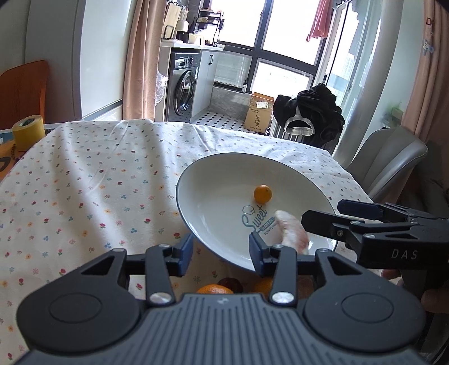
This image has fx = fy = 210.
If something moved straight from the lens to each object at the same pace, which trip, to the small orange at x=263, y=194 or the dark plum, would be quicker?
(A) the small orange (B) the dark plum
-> (B) the dark plum
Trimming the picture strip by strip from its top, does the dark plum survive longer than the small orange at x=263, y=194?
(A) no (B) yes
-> (B) yes
